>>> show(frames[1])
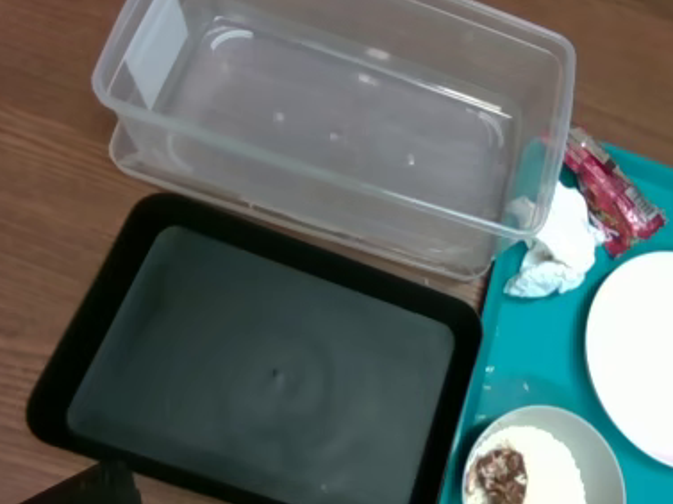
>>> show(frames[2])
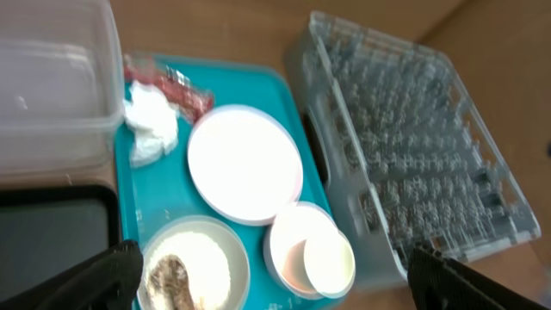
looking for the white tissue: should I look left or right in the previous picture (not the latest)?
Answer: Right
